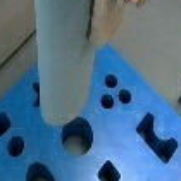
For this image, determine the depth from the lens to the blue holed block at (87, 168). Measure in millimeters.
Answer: Roughly 355 mm.
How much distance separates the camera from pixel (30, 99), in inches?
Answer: It's about 15 in away.
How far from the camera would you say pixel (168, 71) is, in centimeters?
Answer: Pixel (168, 71) sits about 48 cm away.
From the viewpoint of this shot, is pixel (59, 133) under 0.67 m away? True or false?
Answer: true
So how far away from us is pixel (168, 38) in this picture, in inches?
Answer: Somewhere near 20 in.
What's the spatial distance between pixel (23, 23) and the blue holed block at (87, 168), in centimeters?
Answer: They're about 23 cm apart.
